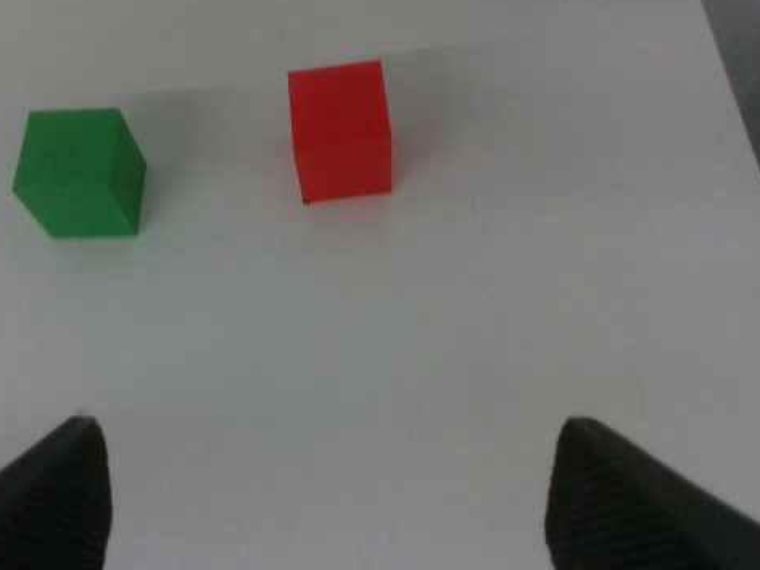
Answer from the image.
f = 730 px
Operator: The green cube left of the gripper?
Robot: yes
